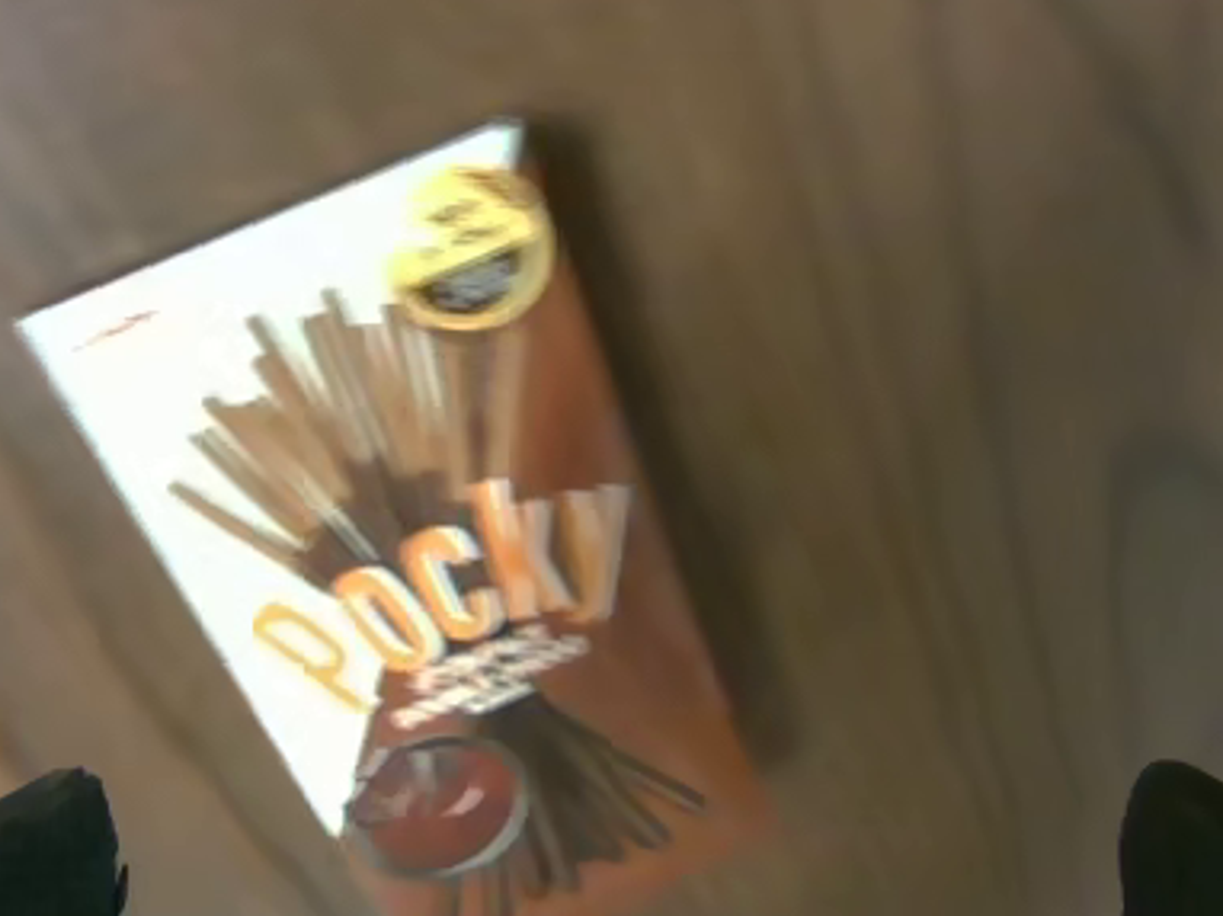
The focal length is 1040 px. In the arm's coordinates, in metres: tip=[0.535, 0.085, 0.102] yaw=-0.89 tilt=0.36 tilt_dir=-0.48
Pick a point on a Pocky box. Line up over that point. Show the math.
Pocky box: pixel (401, 536)
Where the gripper would land: (436, 541)
Error right in the image ≈ -0.006 m
Error up in the image ≈ 0.001 m
Image right, in the arm's axes = (cos(yaw), sin(yaw)) = (cos(-0.89), sin(-0.89)) = (0.629, -0.777)
Image up, in the arm's axes = (-sin(yaw), cos(yaw)) = (0.777, 0.629)
Move = error right × image right + error up × image up = -0.006 × (0.629, -0.777) + 0.001 × (0.777, 0.629) = (-0.003, 0.005) m
Target = tip + move = (0.535, 0.085) + (-0.003, 0.005) = (0.532, 0.090) m
Distance to move = √((-0.003)² + 0.005²) = 0.006 m
Lined up already (within 0.02 m)? 0.006 < 0.02, so yes
